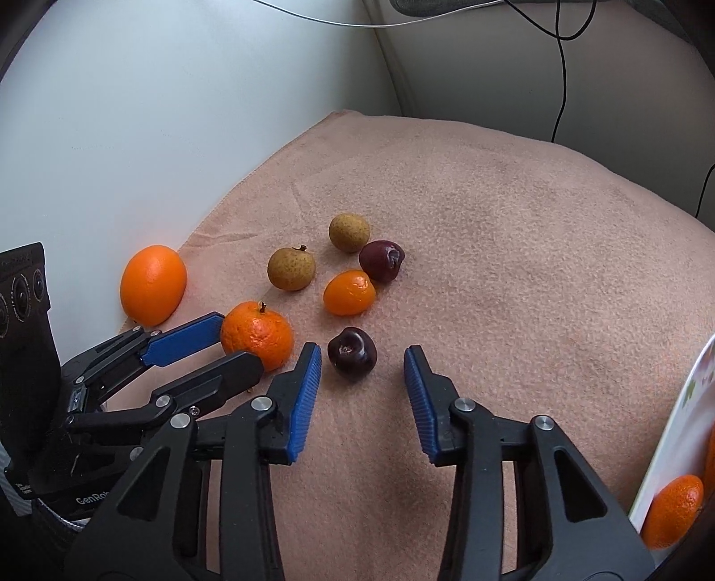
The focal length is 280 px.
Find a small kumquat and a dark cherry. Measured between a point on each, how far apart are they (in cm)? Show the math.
Small kumquat: at (349, 293), depth ≈ 14.1 cm
Dark cherry: at (352, 353), depth ≈ 12.1 cm
Difference in the image plane ≈ 2.7 cm
Depth difference = 14.1 - 12.1 = 2.0 cm
Total distance = √(difference in the image plane² + depth difference²) = √(2.7² + 2.0²) = 3.4 cm
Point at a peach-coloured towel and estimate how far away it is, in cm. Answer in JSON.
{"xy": [514, 250], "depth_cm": 13.6}
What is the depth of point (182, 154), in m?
0.210
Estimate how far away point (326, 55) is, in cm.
26.7
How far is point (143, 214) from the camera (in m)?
0.203
